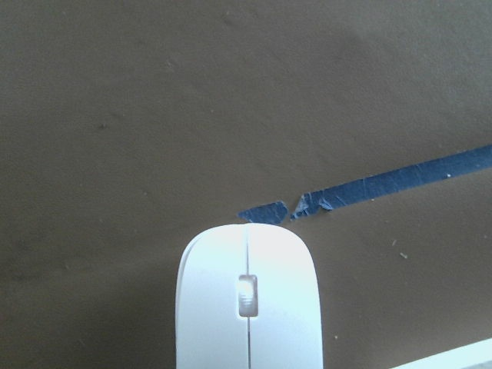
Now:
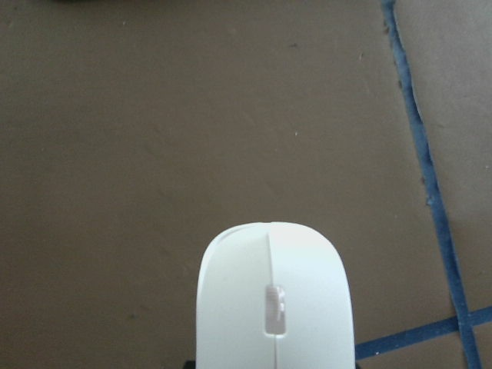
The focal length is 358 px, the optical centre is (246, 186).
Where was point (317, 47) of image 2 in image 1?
out of view
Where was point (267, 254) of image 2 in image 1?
moved
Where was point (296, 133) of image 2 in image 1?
out of view
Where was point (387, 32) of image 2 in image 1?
out of view
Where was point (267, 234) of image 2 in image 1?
moved
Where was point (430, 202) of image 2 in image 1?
out of view
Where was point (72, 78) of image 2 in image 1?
out of view
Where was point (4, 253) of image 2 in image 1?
out of view
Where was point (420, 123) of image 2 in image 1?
out of view
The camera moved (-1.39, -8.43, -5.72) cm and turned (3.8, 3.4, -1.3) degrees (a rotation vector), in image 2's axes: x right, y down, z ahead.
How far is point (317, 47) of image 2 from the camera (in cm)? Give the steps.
In image 1: out of view, so can't triangulate
Depth by eye ≈ 24.0 cm
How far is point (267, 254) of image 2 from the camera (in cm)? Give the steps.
In image 1: it moved, so can't triangulate
Depth by eye ≈ 12.9 cm
